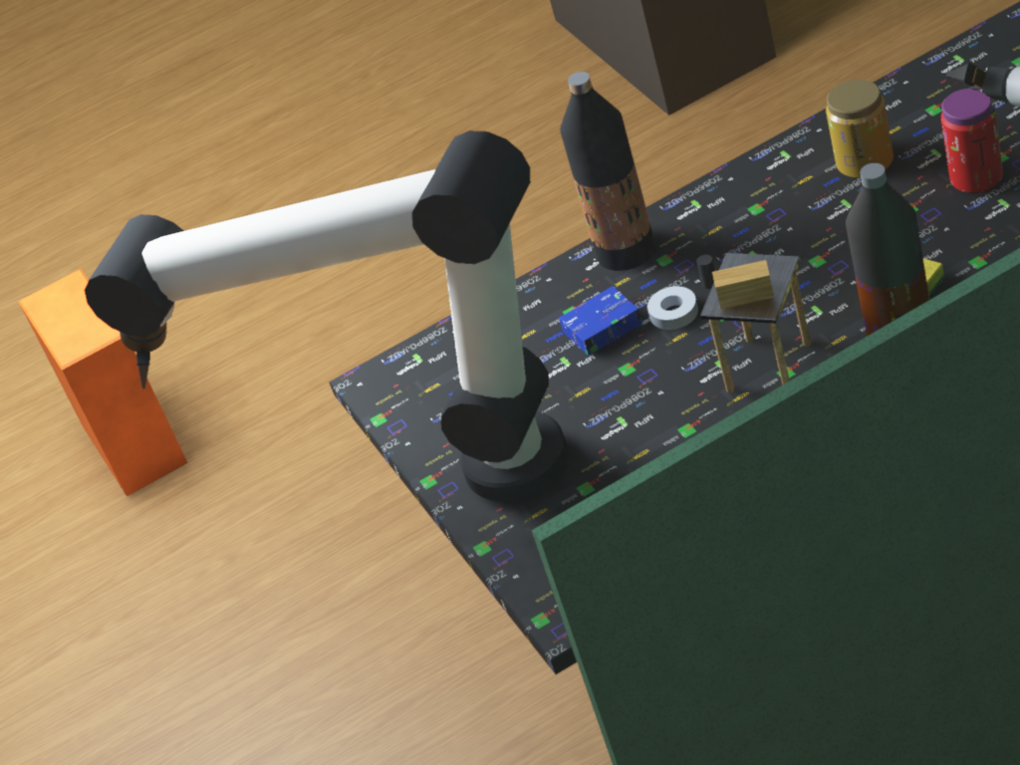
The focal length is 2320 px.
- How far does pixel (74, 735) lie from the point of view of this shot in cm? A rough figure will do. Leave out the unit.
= 376
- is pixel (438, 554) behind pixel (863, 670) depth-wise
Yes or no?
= Yes.
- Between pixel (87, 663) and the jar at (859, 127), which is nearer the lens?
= jar at (859, 127)
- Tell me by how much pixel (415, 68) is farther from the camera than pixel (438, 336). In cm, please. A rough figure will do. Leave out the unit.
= 161
